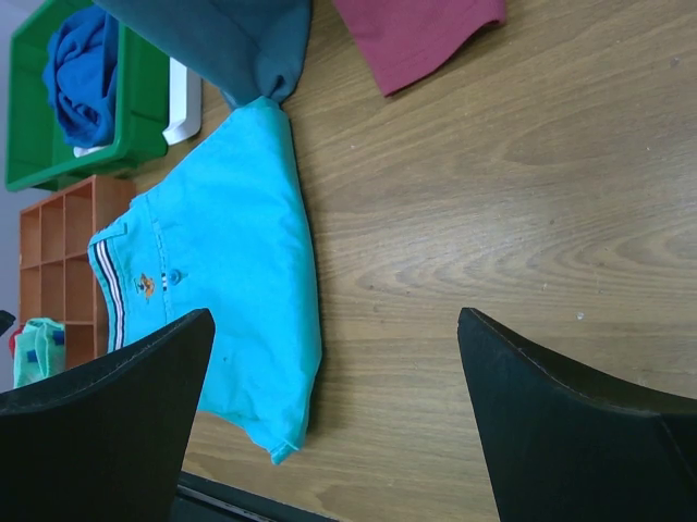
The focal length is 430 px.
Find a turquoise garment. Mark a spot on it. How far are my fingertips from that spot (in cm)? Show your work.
Where the fingertips would meet: at (333, 319), depth ~ 14.9 cm
Turquoise garment: at (39, 356), depth ~ 52.1 cm
Ahead = object depth - fingertip depth = 52.1 - 14.9 = 37.2 cm
Right of the fingertips ~ -37.9 cm
Down from the fingertips ~ 9.5 cm
Distance = sqrt(ahead**2 + right**2 + down**2) = sqrt(37.2**2 + (-37.9)**2 + 9.5**2) = 53.9 cm
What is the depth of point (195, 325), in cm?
13.4
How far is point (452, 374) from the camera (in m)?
0.284
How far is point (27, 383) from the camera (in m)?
0.513
